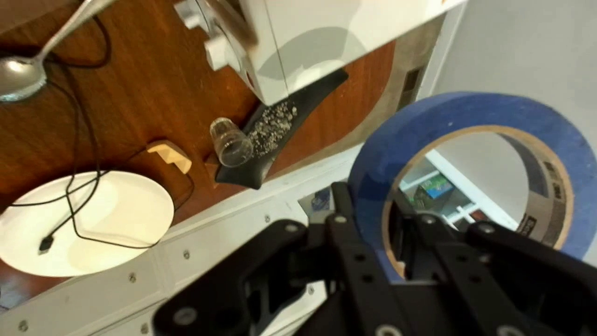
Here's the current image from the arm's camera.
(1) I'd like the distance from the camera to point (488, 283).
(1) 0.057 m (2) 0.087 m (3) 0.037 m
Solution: 2
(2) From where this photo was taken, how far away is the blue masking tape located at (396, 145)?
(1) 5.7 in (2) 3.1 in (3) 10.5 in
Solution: 1
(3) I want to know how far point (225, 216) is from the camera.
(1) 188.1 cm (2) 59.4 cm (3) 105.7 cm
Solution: 1
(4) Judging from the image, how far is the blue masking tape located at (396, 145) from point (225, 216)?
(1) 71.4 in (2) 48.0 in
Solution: 1
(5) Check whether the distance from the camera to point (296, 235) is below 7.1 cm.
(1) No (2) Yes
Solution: 1
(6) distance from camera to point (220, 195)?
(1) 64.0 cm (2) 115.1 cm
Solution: 1
